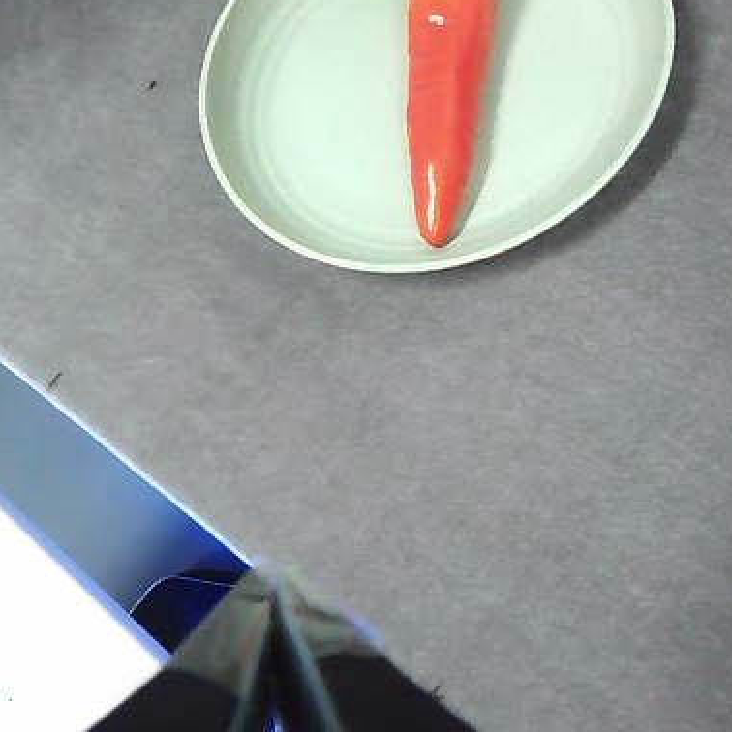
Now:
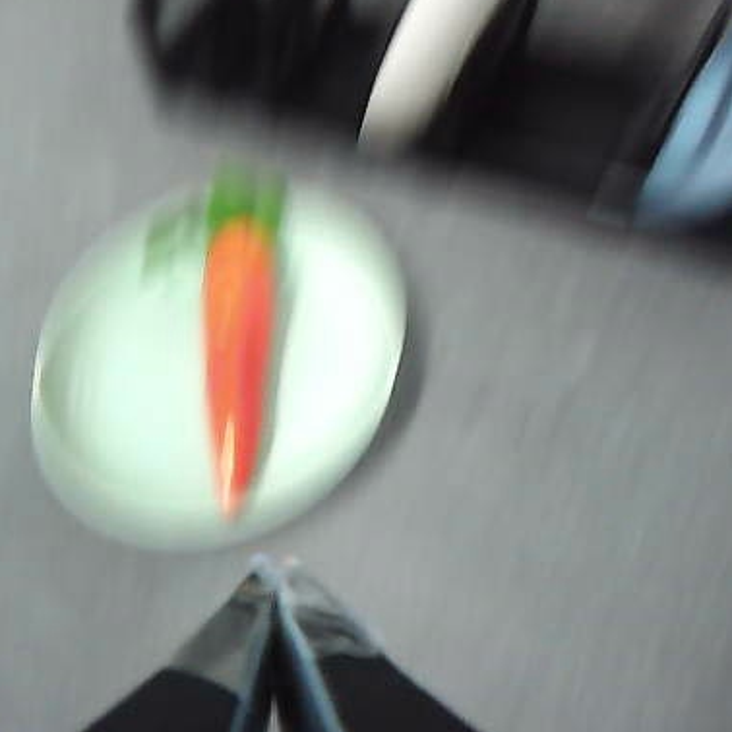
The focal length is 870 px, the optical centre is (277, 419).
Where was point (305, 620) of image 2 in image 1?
on the gripper
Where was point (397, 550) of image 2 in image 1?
[622, 333]
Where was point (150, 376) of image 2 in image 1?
[338, 95]
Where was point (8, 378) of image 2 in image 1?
[173, 86]
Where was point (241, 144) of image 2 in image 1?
out of view
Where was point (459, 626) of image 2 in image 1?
[687, 428]
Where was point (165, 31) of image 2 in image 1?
out of view
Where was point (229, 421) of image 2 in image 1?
[435, 158]
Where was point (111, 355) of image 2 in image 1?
[293, 64]
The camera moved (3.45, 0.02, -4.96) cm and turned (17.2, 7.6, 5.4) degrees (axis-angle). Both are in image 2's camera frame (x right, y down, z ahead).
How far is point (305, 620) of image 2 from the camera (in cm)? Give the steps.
Same point in image 1: it moves with the camera, so can't triangulate
Depth ≈ 11.0 cm
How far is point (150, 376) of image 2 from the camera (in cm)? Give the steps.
Same point in image 1: (338, 95)
Lens distortion: small
Corrected for the turn = (338, 95) rotated by (-17.2, -7.6, -5.4) degrees = (205, 371)
Parallax in x = 205 - 150 = 55 px
Pixels from centre = 205 - 277 = -72 px
Depth = (focal length · move right - pixels from centre · move ahead) / parallax = (870 · 3.45 - (-72) · (-4.96)) / 55 = (3001.5 - 357.12) / 55 = 2644.38 / 55 = 48.1 cm
